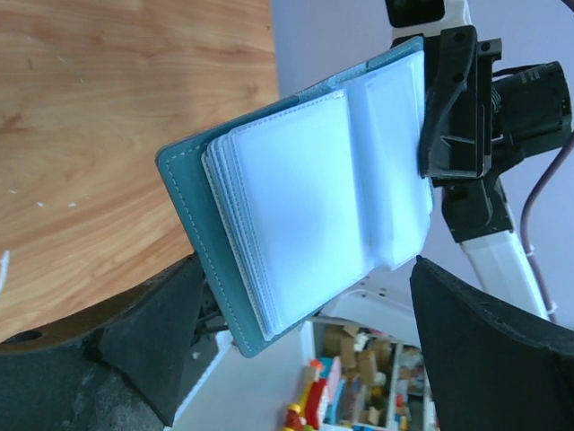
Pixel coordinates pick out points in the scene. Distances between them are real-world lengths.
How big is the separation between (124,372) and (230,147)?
75 millimetres

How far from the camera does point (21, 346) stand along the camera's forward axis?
68 millimetres

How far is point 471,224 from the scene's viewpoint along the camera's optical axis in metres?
0.36

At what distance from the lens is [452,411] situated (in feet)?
0.34

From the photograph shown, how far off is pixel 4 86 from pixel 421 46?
10.35 inches

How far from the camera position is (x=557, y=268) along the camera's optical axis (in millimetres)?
699

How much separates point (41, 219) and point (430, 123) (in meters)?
0.28

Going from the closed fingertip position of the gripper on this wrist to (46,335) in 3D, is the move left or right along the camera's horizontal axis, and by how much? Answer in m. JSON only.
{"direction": "left", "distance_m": 0.055}

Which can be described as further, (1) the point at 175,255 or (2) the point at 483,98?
(1) the point at 175,255

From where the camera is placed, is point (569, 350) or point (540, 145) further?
point (540, 145)

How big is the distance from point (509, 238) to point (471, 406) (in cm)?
33.5

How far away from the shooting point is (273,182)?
147 mm

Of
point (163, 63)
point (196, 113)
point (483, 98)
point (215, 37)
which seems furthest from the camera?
point (215, 37)

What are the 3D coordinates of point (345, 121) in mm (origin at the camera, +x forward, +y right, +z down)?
(163, 25, -40)

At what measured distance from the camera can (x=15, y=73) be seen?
271 millimetres

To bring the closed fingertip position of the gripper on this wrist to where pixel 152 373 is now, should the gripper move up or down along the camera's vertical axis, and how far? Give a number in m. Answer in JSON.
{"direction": "down", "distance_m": 0.022}

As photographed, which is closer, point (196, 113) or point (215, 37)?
point (196, 113)

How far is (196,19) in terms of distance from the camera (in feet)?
1.53

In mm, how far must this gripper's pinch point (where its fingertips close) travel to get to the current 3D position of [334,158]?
47

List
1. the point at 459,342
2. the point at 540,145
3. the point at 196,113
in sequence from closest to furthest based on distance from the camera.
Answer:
the point at 459,342 → the point at 540,145 → the point at 196,113

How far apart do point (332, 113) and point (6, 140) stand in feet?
0.76

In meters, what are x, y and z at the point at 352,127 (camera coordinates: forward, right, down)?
(0.167, 0.028, -0.038)

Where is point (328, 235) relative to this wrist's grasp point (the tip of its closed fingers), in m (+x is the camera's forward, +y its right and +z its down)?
(0.022, 0.011, -0.010)

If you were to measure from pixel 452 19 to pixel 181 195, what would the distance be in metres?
0.25

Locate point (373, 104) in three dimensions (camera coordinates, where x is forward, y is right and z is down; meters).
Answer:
(0.168, 0.038, -0.049)

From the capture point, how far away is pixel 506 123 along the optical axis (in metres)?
0.31

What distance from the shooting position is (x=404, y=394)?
14.362 feet
